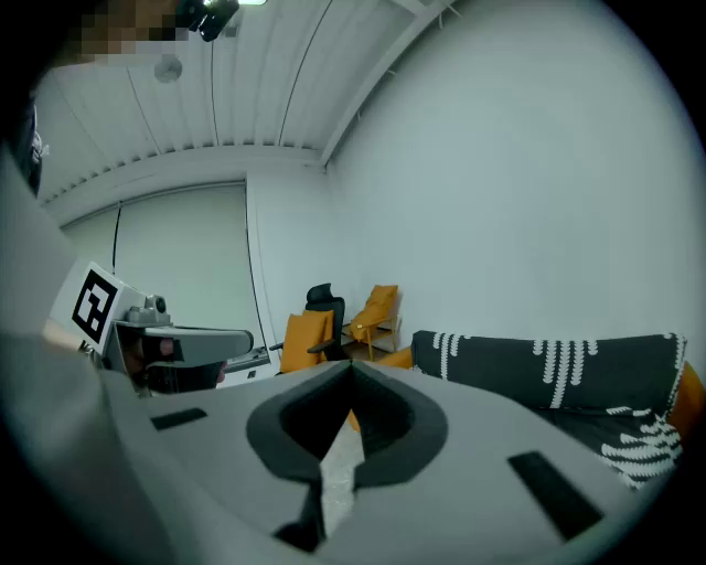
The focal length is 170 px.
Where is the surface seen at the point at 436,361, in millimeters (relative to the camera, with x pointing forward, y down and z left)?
(934, 512, -536)

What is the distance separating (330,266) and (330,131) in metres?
1.621

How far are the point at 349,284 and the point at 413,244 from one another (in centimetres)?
94.2

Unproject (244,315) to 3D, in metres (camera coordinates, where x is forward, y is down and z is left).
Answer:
(1.484, 0.342, 1.075)

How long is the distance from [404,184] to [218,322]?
2.049 m

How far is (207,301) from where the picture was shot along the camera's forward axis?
134.8 centimetres

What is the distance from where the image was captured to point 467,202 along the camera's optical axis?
2.420ft

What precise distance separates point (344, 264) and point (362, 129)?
1.461 meters

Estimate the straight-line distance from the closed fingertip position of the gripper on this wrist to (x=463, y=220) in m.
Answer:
0.985

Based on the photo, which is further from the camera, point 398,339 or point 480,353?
point 398,339

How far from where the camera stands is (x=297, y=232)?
1692mm

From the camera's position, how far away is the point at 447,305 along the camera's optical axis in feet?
3.082

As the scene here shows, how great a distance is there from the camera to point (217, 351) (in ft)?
0.387

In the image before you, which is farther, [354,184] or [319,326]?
[354,184]

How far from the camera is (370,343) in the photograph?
1.124 m

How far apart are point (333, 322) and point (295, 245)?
89.4 cm

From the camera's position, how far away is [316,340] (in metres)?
1.230

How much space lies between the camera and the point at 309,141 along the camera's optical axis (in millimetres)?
1674

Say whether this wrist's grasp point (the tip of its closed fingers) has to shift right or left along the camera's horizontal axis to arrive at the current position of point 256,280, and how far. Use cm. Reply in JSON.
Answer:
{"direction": "left", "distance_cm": 89.8}

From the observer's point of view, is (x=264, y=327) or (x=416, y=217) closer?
(x=416, y=217)

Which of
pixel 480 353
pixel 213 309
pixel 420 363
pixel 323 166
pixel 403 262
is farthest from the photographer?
pixel 323 166

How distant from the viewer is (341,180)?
6.025ft

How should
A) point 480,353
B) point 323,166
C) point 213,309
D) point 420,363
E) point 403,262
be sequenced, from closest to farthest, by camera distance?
point 480,353, point 420,363, point 403,262, point 213,309, point 323,166

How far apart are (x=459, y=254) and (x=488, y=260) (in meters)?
0.165

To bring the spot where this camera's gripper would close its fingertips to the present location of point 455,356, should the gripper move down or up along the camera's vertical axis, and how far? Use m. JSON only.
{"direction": "down", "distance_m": 0.388}

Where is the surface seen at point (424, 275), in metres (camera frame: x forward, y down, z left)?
(1.071, -0.037, -0.487)

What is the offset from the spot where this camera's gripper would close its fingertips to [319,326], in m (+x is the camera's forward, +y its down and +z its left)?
(1.170, 0.304, 0.250)
